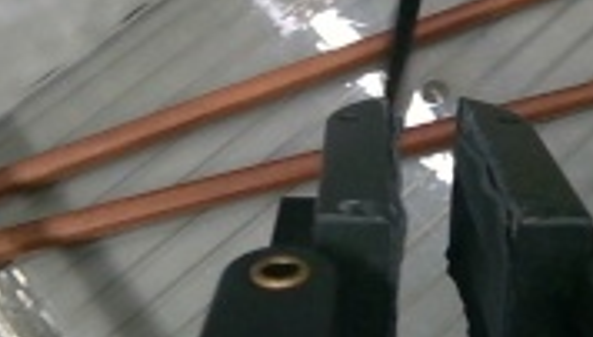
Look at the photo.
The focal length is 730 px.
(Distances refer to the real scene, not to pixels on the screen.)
For the log: distance between the spot at 301,61 and the spot at 424,78? A rough figure will do.
Answer: Around 3 cm.
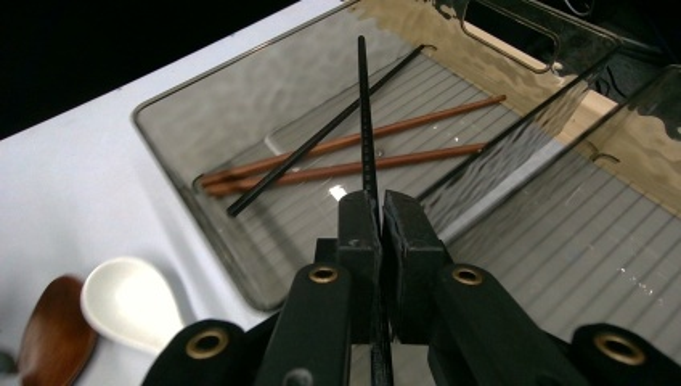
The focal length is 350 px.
For the log: distance between the bin seen at 183,200 and the spot at 95,349? A rough figure will do.
Answer: Around 12 cm.
